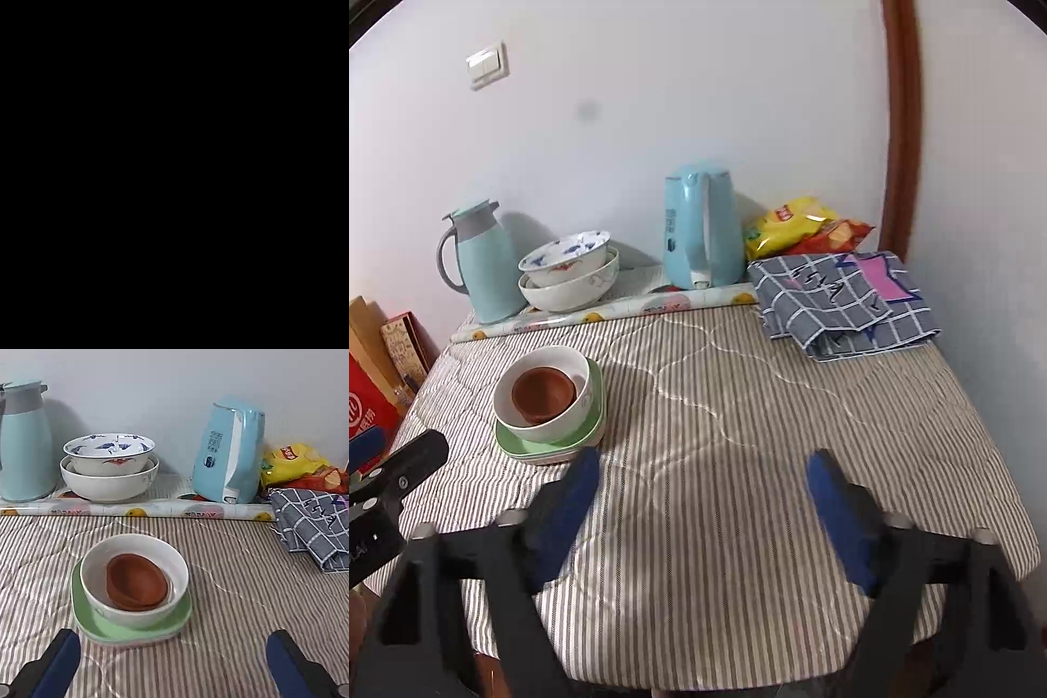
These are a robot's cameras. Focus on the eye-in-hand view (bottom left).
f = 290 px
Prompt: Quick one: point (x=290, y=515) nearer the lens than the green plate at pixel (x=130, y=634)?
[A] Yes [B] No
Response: B

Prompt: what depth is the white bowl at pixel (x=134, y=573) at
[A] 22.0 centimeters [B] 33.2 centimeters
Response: B

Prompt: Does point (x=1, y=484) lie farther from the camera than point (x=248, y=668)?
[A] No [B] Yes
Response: B

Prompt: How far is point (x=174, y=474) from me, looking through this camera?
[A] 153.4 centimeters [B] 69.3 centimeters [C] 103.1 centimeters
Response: B

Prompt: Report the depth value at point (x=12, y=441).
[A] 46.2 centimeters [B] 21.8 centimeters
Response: A

